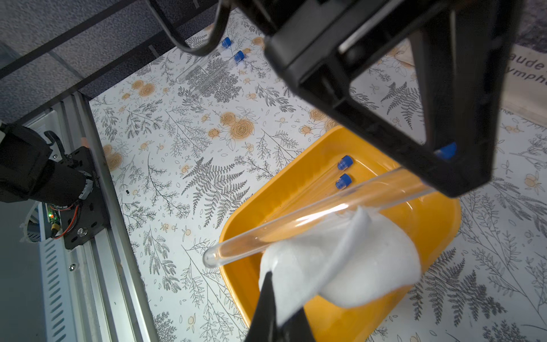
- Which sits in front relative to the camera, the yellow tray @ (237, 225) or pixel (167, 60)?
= yellow tray @ (237, 225)
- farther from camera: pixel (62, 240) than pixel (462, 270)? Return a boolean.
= True
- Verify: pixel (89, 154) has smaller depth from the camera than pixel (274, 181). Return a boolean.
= False
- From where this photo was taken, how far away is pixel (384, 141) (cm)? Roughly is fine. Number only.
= 7
